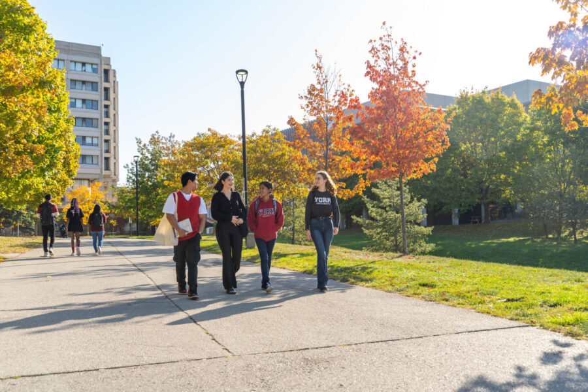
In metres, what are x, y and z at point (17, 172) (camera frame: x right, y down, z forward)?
(-8.35, -0.70, 14.47)

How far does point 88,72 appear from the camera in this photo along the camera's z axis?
69.3 meters

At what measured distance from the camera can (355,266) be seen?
10.8 metres

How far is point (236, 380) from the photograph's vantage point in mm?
3457

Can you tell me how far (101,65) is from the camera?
70062 millimetres

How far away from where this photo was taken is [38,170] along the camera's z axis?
21.0 meters

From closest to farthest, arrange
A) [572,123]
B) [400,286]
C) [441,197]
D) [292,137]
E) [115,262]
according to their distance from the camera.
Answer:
[400,286], [572,123], [115,262], [292,137], [441,197]

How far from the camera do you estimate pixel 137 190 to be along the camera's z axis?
44781 millimetres

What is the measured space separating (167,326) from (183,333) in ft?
1.38

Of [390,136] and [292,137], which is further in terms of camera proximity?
[292,137]

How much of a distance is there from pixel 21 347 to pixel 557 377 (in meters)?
4.43

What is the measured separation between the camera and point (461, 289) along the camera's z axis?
7.50 metres

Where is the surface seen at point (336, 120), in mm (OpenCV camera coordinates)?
(1575, -2821, 17875)

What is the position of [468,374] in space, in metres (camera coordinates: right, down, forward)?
(1.31, 1.34, 3.59)

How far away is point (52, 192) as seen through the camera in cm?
2611

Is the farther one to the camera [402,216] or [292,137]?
[292,137]

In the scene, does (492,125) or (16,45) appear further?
(492,125)

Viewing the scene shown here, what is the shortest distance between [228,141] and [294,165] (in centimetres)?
503

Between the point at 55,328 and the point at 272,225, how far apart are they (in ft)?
11.9

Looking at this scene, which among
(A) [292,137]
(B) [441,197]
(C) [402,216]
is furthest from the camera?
(B) [441,197]

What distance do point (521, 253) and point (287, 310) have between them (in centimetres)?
2207

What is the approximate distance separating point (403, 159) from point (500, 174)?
27.3 meters

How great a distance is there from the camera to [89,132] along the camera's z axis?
68750mm
